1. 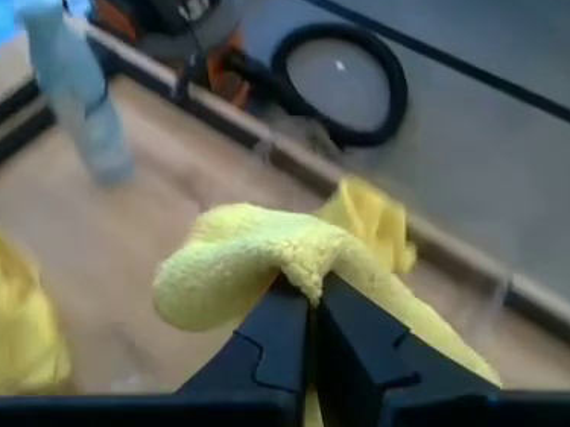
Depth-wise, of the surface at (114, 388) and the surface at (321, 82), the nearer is the surface at (114, 388).
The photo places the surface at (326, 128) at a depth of 64.0 inches.
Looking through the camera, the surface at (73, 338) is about 19.4 inches away.
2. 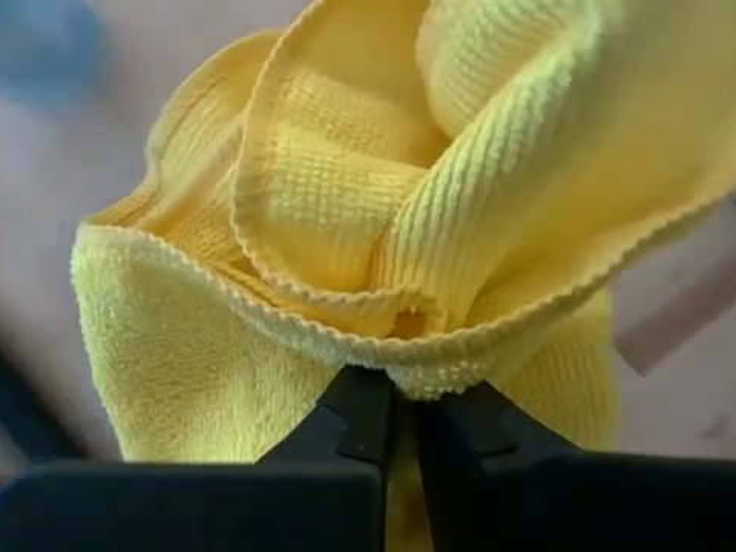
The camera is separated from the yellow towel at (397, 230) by 3.6 inches.
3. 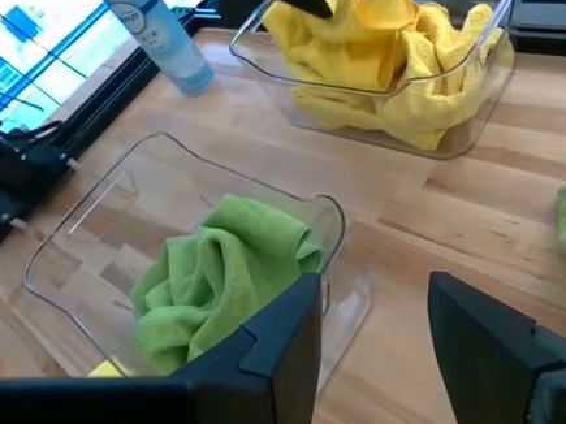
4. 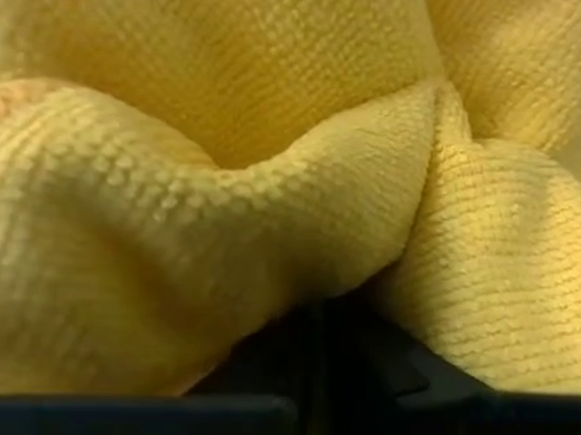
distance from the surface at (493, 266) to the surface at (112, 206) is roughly 2.4 inches
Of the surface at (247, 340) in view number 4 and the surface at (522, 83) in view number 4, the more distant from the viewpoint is the surface at (522, 83) in view number 4.
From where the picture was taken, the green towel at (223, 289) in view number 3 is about 12.5 inches away.
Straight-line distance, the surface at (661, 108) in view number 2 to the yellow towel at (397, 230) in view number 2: 2.2 inches.
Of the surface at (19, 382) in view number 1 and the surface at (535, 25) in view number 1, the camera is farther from the surface at (535, 25) in view number 1.
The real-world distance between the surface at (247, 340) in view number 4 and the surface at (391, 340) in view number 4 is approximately 0.9 inches.
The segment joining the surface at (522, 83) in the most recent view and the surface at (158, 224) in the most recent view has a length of 3.3 inches.
